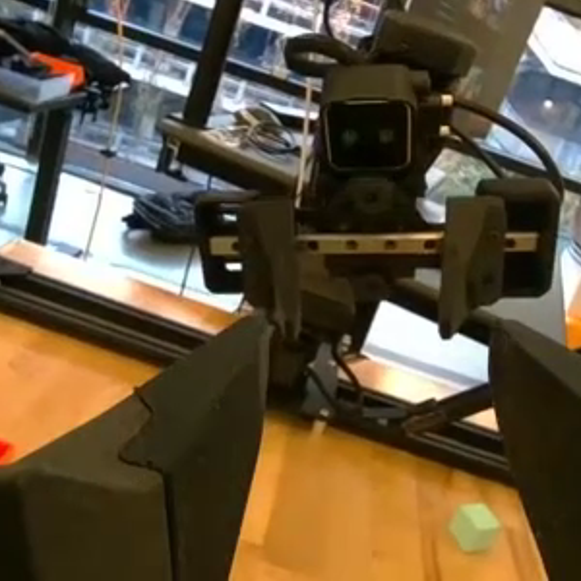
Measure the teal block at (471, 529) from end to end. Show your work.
True size ≈ 4.5 cm
Opposite edges: (458, 543), (491, 510)
Size in pixels = √((491 - 458)² + (543 - 510)²) = 47 px
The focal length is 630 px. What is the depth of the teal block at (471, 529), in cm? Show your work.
Depth = focal length × true size / size in pixels = 630 × 4.5 / 47 = 60.3 cm
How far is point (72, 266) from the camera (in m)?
0.810
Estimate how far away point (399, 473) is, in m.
0.667
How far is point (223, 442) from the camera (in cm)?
7.6
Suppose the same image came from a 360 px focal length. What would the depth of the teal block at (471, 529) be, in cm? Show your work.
Depth = focal length × true size / size in pixels = 360 × 4.5 / 47 = 34.5 cm
